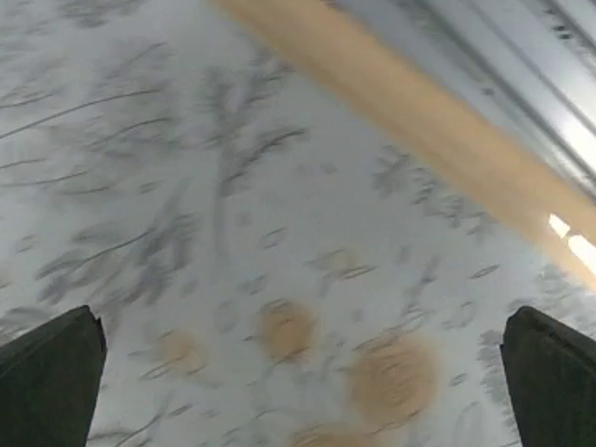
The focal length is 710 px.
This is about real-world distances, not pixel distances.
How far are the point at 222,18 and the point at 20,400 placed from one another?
5.98 inches

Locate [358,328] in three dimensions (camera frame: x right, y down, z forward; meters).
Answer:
(0.020, 0.035, 0.232)

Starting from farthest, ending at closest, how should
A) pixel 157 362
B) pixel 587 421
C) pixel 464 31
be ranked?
pixel 157 362 → pixel 464 31 → pixel 587 421

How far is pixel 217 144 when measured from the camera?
0.23 metres

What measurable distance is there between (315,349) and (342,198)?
0.05 metres

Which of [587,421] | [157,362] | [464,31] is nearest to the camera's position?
[587,421]

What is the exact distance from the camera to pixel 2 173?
0.24 meters

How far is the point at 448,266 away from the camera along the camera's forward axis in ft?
0.75

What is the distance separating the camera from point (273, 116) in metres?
0.23

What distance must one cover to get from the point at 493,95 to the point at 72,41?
0.449 ft

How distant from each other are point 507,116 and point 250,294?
0.10 metres

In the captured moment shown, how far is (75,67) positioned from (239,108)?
0.06 metres

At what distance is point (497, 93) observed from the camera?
21.9cm

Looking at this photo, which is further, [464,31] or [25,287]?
[25,287]

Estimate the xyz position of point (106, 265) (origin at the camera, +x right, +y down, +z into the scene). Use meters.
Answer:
(-0.065, 0.014, 0.239)

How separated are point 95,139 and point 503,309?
0.14 meters

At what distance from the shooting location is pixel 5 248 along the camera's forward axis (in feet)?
0.79

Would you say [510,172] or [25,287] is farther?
[25,287]

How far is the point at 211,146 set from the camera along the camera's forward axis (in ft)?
0.76

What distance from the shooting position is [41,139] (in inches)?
9.32

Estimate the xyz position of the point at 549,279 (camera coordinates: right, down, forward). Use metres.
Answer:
(0.080, 0.018, 0.225)

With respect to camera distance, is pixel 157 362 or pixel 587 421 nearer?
pixel 587 421

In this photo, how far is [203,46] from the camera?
22.9 cm
